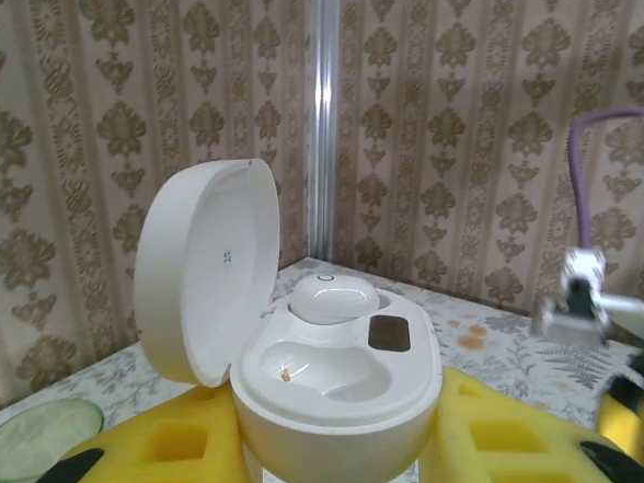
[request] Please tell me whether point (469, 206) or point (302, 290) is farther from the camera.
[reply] point (469, 206)
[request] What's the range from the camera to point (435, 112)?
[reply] 76.2 centimeters
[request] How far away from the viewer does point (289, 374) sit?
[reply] 7.9 centimeters
